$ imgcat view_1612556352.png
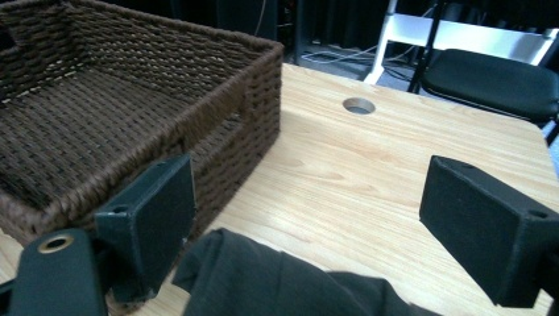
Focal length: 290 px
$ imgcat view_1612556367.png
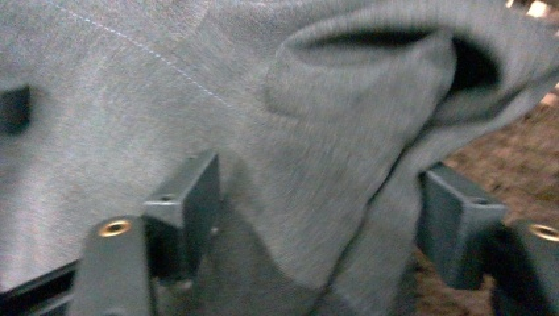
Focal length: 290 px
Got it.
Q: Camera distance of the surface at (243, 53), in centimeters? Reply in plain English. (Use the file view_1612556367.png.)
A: It's 11.0 cm away.
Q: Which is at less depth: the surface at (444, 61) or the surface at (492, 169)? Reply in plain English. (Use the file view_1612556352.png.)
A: The surface at (492, 169) is closest.
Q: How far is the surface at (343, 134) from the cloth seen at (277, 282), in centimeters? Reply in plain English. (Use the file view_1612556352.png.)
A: I get 24.8 cm.
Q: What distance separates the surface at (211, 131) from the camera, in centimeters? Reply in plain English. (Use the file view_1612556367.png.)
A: I'd estimate 11.2 cm.
